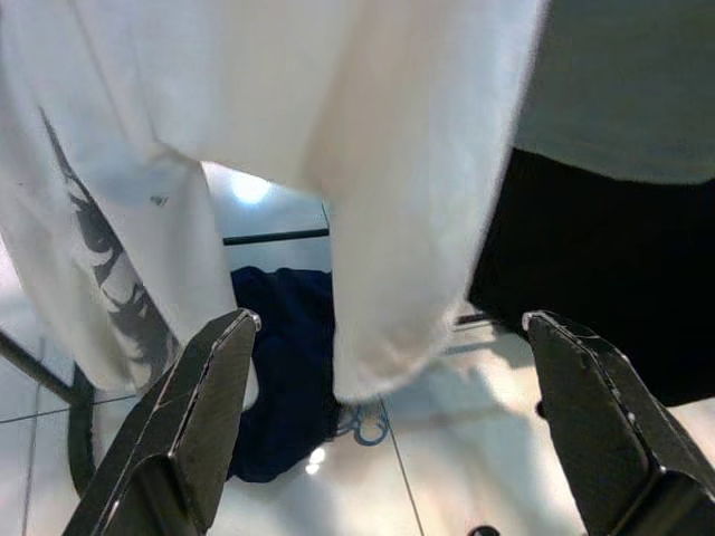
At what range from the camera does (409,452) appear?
78.4 cm

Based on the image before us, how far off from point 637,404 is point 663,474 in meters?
0.012

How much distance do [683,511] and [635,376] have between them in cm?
2.1

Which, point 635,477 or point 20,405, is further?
point 20,405

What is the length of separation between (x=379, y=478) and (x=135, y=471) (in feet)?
2.529

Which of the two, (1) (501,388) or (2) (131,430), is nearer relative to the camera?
(2) (131,430)

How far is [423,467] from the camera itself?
2.553 ft

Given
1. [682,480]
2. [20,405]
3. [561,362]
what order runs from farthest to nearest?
[20,405] → [561,362] → [682,480]

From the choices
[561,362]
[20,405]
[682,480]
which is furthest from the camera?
[20,405]

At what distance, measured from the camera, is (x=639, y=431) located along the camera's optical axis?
69 mm

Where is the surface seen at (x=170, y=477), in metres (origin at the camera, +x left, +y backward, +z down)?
(0.029, -0.068, 0.032)

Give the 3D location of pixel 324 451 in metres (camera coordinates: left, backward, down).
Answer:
(0.061, -0.756, 0.308)

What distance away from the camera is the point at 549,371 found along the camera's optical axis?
0.324ft

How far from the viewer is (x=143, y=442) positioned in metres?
0.067

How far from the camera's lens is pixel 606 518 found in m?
0.074

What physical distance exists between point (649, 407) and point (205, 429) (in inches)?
2.87

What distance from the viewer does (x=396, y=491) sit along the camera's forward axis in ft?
2.477

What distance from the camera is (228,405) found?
0.286ft

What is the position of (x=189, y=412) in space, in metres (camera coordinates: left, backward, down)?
(0.027, -0.072, 0.023)

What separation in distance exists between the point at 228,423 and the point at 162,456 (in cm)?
2.2

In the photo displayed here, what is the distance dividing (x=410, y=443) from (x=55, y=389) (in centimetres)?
58.3

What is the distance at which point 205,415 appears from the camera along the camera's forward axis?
0.250 ft

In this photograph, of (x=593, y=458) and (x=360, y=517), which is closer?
(x=593, y=458)
